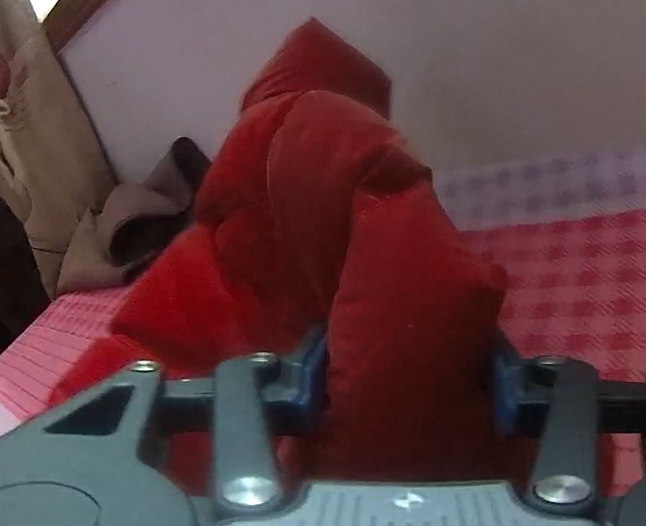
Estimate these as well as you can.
The spot at pixel column 256, row 401 and the brown garment @ column 143, row 223: distance? [cm] Just the number.

67.5

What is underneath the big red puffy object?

A pink checked cloth

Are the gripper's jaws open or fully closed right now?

Open, with jaws apart

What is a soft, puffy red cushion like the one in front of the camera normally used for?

It is normally used to lean or rest on for comfort.

If I'm looking through this camera, how far away is the brown garment @ column 143, row 223? [cm] Just the number.

71.0

